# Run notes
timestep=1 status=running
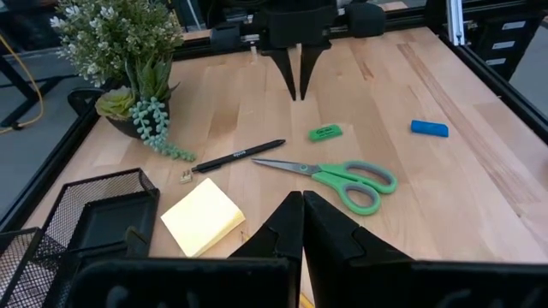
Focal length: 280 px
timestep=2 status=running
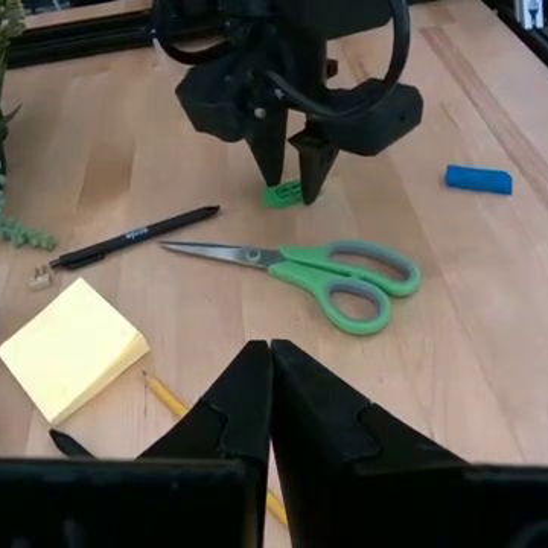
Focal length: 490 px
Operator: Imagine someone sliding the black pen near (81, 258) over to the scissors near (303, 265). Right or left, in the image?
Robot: right
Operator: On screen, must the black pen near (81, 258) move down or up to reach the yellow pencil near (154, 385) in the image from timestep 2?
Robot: down
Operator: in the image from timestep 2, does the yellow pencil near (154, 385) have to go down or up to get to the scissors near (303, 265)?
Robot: up
